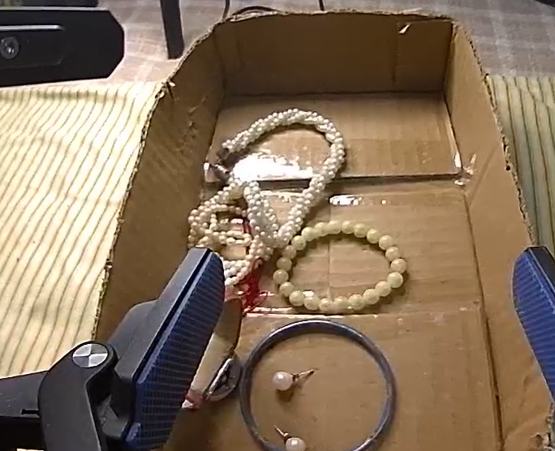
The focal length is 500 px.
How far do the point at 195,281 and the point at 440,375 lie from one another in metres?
0.153

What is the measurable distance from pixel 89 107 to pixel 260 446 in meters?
0.275

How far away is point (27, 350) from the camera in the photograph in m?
0.259

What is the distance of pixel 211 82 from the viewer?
12.58 inches

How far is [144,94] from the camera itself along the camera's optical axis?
357mm

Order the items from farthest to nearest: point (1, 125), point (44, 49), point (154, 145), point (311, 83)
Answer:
point (1, 125) → point (311, 83) → point (154, 145) → point (44, 49)

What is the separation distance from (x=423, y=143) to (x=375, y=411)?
16.5cm

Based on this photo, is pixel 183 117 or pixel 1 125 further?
pixel 1 125

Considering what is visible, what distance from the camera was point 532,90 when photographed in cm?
31.3

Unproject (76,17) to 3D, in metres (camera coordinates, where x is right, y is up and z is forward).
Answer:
(-0.054, 0.050, 0.115)

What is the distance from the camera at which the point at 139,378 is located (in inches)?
3.31

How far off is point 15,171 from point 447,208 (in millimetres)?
302

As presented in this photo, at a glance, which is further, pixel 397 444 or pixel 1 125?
pixel 1 125

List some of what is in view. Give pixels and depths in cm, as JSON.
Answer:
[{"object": "cardboard box", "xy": [484, 103], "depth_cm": 23.8}]

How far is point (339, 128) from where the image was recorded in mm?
312

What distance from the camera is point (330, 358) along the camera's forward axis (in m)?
0.232

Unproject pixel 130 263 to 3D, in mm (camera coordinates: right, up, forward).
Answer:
(-68, -19, 225)

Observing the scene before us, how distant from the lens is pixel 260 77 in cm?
33.0
